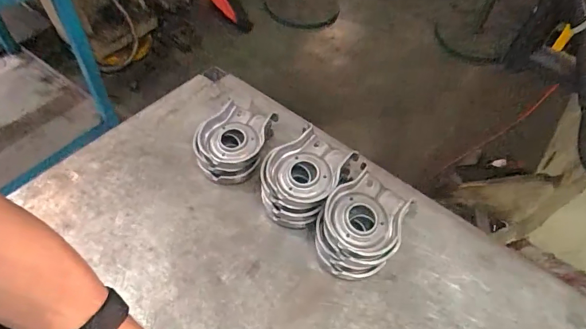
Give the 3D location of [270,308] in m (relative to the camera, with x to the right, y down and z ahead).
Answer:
(-0.030, 0.188, 0.517)

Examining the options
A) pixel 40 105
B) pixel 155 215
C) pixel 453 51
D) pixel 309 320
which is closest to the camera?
pixel 309 320

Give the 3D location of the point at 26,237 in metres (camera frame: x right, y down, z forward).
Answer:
(-0.205, 0.056, 0.303)

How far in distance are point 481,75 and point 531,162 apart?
1.592 ft

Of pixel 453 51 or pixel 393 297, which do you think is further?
pixel 453 51

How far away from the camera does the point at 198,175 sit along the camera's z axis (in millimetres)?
643

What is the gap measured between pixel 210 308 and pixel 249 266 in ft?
0.247

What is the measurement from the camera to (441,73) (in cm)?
185.0

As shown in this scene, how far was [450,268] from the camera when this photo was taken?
572 mm

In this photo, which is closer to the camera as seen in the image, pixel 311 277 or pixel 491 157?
pixel 311 277

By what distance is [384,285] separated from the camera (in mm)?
549

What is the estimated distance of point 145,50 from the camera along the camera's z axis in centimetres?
195.7

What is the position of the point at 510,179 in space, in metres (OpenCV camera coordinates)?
(0.662, 0.044, 1.199)

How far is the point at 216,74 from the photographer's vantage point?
2.626 feet

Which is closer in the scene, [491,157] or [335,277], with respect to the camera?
[335,277]

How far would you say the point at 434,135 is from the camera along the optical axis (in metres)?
1.724

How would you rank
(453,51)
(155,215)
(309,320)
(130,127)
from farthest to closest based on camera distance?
(453,51), (130,127), (155,215), (309,320)

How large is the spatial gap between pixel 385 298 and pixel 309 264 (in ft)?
0.368

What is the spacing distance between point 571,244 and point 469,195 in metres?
0.734

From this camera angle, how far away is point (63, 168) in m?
0.627

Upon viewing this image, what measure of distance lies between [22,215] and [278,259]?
1.084 ft

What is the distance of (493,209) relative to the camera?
1.256 m

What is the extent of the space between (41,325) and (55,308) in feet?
0.076
